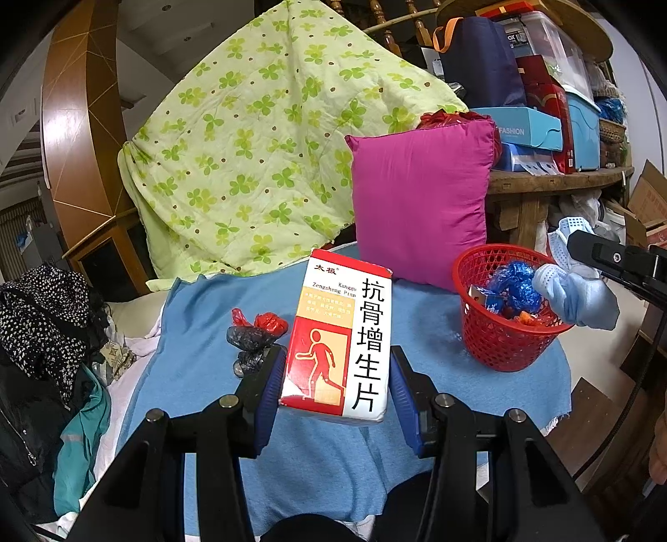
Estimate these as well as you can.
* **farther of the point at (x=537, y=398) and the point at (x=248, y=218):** point at (x=248, y=218)
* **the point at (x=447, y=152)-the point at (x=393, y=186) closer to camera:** point at (x=447, y=152)
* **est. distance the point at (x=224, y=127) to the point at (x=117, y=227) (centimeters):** 65
